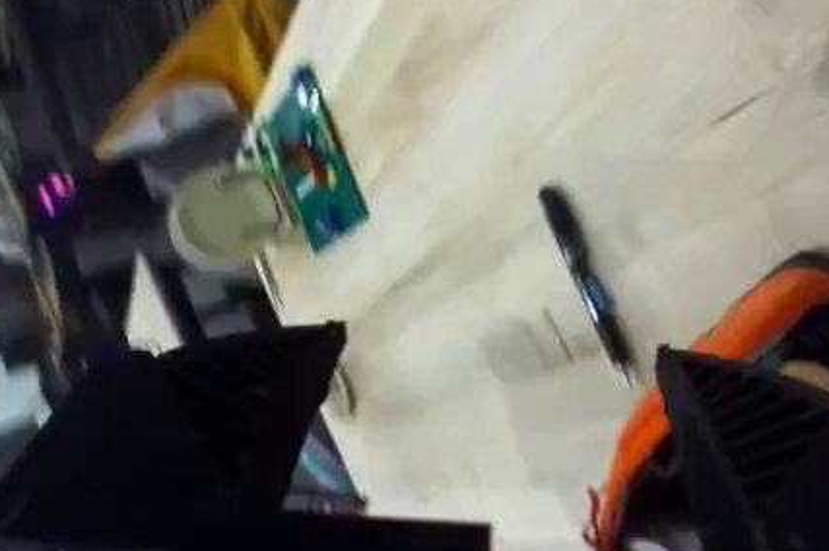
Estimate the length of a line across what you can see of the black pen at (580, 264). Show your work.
Real span ≈ 14.9 cm
Edge pixels: (547, 187), (633, 384)
Apparent span = √((633 − 547)² + (384 − 187)²) = 215 px
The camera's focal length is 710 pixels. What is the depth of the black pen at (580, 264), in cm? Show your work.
Distance from the camera = focal length × real span ÷ apparent span = 710 × 14.9 ÷ 215 = 49.2 cm
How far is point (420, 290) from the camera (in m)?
0.669
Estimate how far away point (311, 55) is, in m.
0.647
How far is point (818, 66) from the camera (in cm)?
31.4
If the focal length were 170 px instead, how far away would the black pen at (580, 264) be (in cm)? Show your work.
Distance from the camera = focal length × real span ÷ apparent span = 170 × 14.9 ÷ 215 = 11.8 cm
